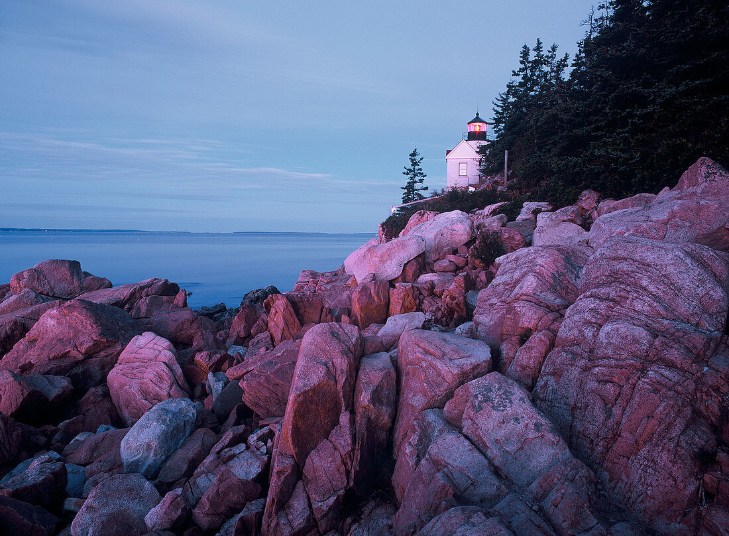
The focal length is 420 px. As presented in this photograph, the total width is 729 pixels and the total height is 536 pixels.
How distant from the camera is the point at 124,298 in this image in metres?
22.6

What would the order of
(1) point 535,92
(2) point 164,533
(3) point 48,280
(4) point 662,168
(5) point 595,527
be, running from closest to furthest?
1. (5) point 595,527
2. (2) point 164,533
3. (4) point 662,168
4. (3) point 48,280
5. (1) point 535,92

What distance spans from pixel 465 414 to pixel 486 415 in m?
0.49

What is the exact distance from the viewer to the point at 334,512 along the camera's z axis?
896 centimetres

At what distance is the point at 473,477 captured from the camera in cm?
775

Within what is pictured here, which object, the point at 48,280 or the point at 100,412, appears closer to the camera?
the point at 100,412

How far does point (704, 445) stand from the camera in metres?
7.05

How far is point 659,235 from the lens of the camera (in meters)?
12.5

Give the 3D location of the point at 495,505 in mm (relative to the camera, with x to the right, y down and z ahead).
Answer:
(2188, 3972, 6988)

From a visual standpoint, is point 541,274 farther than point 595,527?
Yes

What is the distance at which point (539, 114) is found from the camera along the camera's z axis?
2980cm

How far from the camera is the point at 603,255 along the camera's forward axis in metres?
10.7

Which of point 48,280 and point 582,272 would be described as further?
point 48,280

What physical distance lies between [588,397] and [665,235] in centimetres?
695

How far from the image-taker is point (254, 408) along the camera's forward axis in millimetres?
12258

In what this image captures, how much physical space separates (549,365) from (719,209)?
781 cm

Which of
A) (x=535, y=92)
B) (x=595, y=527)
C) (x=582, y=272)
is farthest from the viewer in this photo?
(x=535, y=92)

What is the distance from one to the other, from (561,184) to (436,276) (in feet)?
33.0

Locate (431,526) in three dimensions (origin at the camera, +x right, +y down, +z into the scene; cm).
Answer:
(106, 406, 657)

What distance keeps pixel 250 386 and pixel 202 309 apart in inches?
786

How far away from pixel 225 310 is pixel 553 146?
82.6 feet

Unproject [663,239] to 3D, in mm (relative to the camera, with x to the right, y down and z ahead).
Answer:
(8920, -859, 12461)

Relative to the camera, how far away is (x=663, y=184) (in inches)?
728
